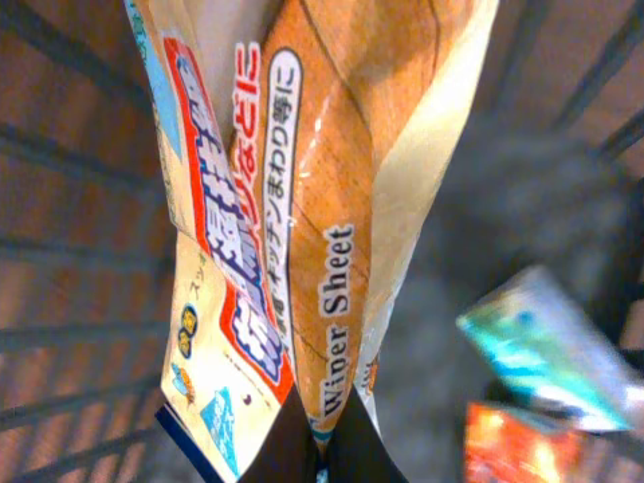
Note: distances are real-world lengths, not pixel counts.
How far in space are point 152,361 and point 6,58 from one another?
17.2 centimetres

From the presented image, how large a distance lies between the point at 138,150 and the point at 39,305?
0.254 ft

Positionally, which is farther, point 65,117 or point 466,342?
point 466,342

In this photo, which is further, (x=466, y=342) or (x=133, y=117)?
(x=466, y=342)

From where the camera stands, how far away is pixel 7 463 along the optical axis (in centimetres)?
18.5

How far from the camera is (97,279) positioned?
20.0 cm

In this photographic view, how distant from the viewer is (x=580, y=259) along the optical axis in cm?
24.3

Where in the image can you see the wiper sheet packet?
(301, 201)

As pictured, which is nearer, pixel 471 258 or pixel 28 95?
pixel 28 95

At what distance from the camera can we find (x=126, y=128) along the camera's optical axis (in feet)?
0.62

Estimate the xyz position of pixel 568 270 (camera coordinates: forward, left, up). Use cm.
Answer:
(24.4, -14.0, -1.6)

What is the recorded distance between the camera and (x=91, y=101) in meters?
0.17

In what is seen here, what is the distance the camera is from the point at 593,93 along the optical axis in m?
0.20

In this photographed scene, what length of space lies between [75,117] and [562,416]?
251 mm

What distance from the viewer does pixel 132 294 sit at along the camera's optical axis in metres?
0.22

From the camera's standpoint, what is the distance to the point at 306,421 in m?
0.07

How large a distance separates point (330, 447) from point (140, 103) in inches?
6.85

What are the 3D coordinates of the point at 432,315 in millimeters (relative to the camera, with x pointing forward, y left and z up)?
(260, -66, -45)
